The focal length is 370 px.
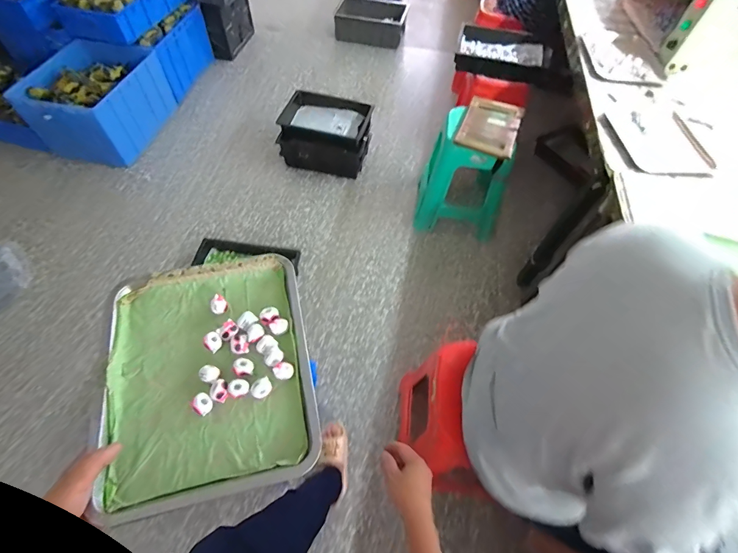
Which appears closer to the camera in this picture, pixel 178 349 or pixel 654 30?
pixel 178 349

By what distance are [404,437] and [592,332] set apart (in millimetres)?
805

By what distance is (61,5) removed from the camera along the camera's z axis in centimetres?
195.5

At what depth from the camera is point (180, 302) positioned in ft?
1.741

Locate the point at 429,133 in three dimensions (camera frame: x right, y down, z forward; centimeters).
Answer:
(34.5, -81.1, 207.0)

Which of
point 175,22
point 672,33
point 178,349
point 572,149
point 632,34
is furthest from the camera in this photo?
point 175,22

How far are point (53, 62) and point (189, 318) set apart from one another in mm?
2193

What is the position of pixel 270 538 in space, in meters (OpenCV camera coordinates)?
(-0.186, 0.496, 0.691)

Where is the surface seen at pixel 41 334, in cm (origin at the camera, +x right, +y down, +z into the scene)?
(-132.4, 23.2, 147.6)

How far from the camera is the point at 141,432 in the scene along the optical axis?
0.444 m

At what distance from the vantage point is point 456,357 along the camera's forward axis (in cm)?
94.2

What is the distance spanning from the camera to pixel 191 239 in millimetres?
1698

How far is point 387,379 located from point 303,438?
94.3 cm

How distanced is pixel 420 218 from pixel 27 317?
166.9 cm

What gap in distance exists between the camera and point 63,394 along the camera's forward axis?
1315mm

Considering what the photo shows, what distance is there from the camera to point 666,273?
0.454m

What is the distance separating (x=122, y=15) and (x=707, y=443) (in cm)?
264.0

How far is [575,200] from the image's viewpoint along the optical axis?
116.5cm

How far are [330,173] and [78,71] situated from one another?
4.387 feet

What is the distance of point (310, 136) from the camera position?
1832 millimetres

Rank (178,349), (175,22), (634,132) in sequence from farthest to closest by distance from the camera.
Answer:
(175,22), (634,132), (178,349)

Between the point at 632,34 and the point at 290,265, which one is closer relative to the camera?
the point at 290,265

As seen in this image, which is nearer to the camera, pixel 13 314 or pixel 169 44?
pixel 13 314
